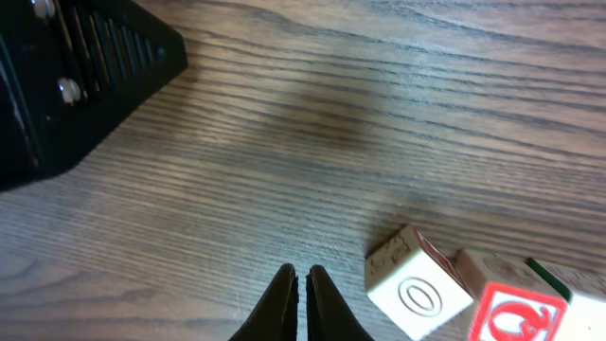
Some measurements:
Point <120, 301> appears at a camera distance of 18.7 cm.
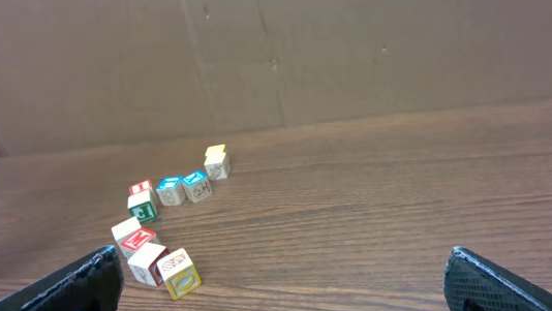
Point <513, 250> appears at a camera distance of 29.7 cm.
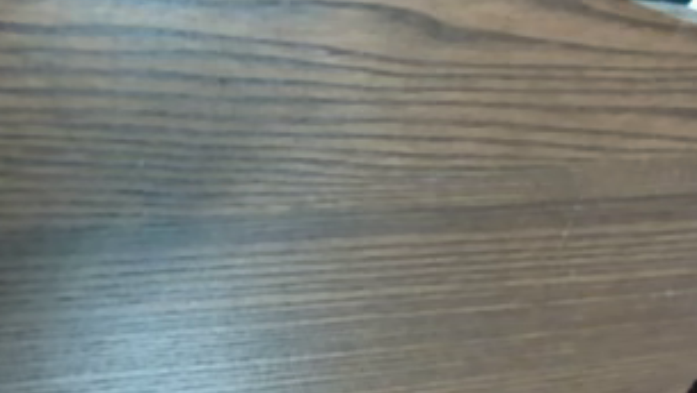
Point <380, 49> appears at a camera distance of 23.4 cm.
